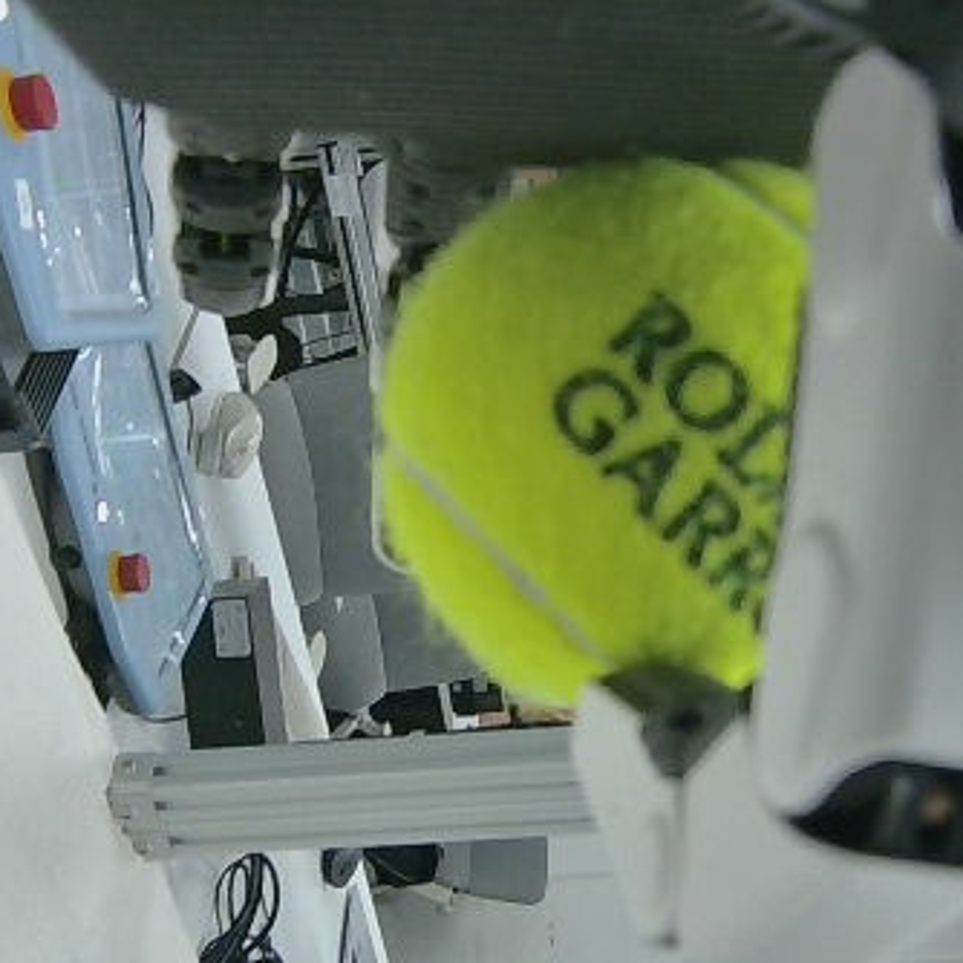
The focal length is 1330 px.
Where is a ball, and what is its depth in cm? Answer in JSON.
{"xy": [586, 379], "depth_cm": 10.6}
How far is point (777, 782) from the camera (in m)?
0.08
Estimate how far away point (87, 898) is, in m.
0.68
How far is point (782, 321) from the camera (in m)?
0.11
